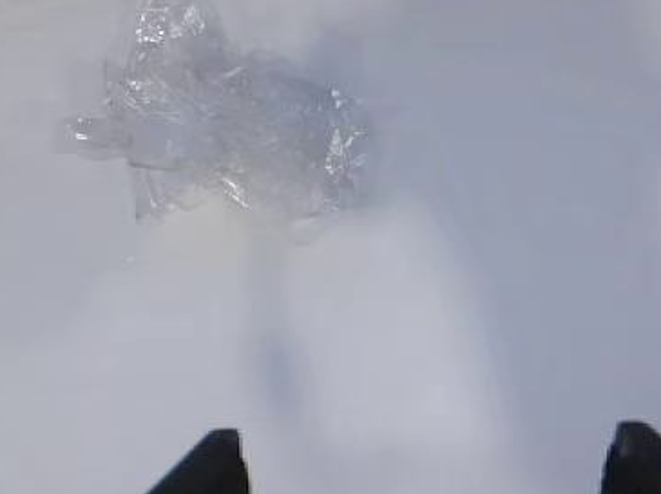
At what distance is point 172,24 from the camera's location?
1.025 ft

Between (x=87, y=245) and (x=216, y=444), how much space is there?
0.743ft

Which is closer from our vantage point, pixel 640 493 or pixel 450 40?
pixel 640 493

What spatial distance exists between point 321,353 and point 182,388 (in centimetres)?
5.2

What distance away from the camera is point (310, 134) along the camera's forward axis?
307mm

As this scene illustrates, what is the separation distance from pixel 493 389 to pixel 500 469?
0.028 m

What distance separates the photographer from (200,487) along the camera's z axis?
0.099 m

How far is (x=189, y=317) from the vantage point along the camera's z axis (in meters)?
0.320

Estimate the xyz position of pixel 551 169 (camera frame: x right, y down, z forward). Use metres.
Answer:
(0.074, -0.026, 0.294)

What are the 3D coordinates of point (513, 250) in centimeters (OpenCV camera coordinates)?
(6.2, 0.1, 29.9)

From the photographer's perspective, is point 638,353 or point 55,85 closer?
point 638,353

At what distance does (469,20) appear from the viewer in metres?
0.295

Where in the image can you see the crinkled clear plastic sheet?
(218, 127)

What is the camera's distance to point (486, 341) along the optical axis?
11.91 inches

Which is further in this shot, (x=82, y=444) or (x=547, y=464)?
(x=82, y=444)

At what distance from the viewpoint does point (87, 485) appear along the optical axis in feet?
1.085

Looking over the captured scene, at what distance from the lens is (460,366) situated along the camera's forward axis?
30.5cm

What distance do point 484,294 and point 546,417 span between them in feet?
0.157
